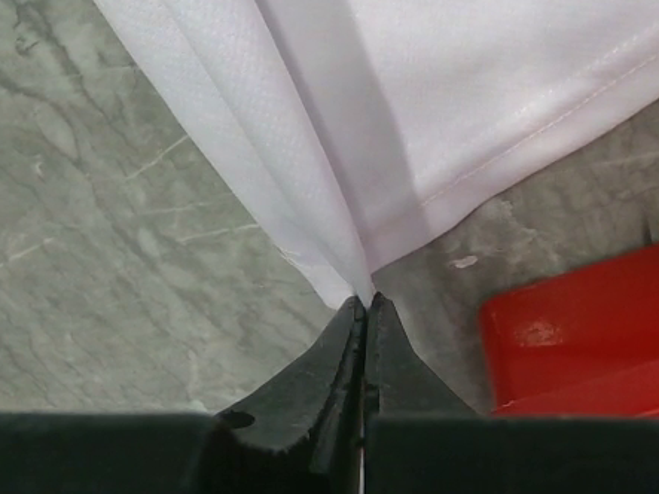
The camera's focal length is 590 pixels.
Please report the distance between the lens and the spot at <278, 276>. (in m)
Approximately 0.185 m
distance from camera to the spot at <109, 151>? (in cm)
Approximately 16.8 cm
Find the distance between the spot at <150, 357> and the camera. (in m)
Approximately 0.203 m
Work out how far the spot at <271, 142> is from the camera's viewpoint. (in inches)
Approximately 5.5 in
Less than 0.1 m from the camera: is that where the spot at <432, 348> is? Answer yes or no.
No
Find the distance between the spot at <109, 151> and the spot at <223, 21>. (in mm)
Approximately 58 mm
